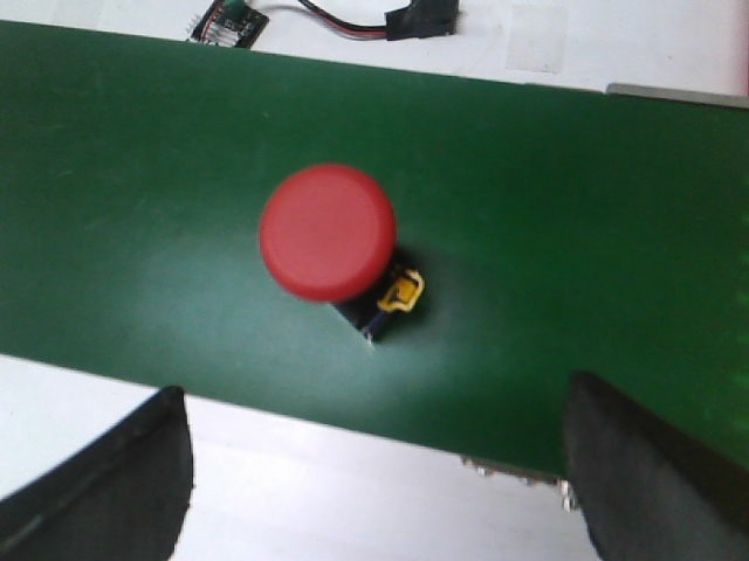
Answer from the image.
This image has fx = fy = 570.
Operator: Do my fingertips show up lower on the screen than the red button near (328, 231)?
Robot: yes
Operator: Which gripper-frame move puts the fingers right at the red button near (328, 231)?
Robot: 15 mm to the left, 25 mm up, 53 mm forward
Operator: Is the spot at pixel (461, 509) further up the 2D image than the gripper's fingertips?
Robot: no
